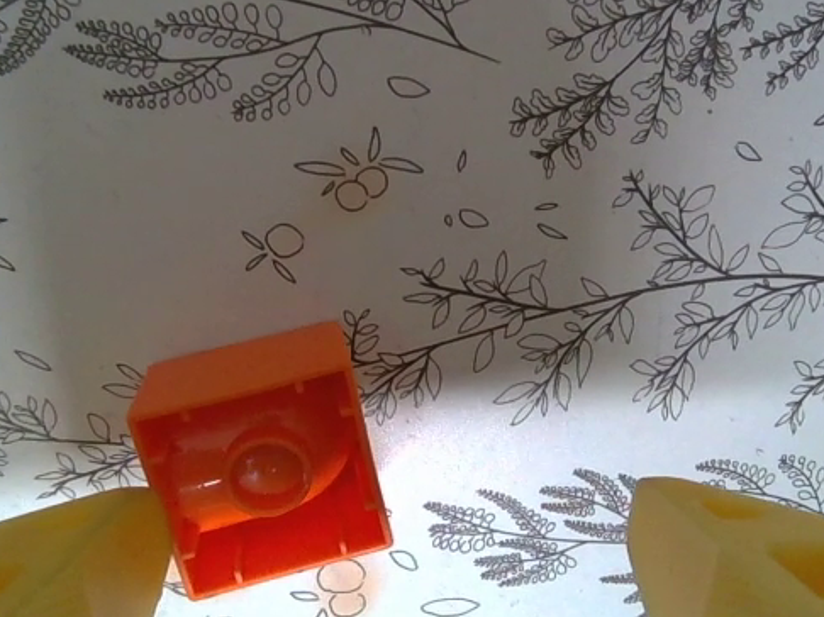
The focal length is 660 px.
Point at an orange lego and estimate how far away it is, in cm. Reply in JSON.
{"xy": [251, 444], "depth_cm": 9.6}
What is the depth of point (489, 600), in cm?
12.8
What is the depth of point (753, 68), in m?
0.110
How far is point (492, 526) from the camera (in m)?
0.124
